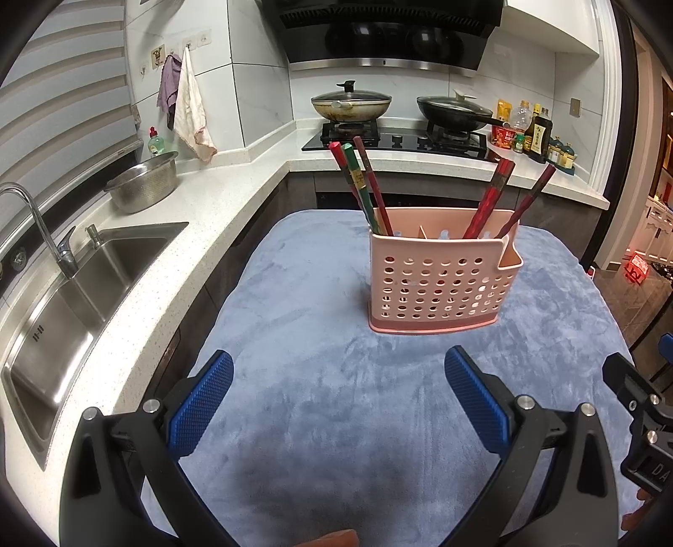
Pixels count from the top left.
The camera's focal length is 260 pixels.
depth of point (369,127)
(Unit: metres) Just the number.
0.927
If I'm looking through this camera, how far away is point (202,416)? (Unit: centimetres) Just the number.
7.1
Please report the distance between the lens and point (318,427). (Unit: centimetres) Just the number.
23.0
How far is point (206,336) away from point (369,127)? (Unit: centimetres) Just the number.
94.8
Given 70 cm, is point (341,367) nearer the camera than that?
yes
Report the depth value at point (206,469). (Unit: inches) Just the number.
7.3
